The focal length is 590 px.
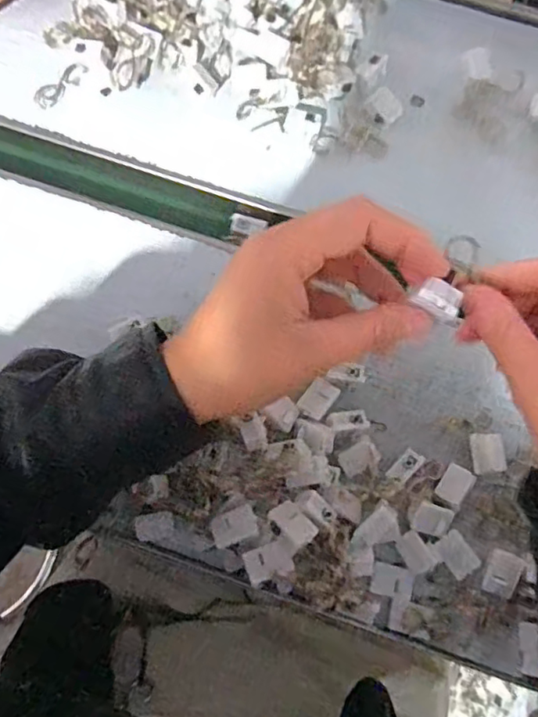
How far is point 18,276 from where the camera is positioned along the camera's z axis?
16.57 inches

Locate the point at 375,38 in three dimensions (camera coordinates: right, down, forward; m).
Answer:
(0.086, -0.258, 0.472)

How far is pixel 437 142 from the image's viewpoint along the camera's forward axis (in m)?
0.46

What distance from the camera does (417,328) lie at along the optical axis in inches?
10.51

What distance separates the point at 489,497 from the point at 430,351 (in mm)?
105

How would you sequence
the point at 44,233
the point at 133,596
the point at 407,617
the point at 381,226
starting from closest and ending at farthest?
the point at 381,226 < the point at 407,617 < the point at 44,233 < the point at 133,596

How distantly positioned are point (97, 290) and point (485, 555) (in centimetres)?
32.3

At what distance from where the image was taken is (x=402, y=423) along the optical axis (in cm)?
41.8

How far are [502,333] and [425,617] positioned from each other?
212 mm

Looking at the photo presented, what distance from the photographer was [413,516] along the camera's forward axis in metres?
0.39

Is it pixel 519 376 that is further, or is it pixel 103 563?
pixel 103 563

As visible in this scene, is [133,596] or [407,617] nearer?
[407,617]

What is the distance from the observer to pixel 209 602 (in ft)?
1.68

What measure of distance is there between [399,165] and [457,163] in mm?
46

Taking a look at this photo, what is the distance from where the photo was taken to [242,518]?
360mm

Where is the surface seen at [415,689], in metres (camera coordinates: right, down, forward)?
(0.132, 0.299, 0.551)

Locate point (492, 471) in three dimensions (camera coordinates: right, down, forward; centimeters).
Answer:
(14.6, 7.3, 39.4)

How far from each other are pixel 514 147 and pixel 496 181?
29 mm

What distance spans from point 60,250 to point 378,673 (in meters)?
0.46

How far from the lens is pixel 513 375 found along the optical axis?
0.869 feet

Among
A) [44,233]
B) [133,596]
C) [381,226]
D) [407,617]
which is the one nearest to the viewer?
[381,226]

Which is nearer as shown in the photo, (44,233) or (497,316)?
(497,316)

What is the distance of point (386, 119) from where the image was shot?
452 mm
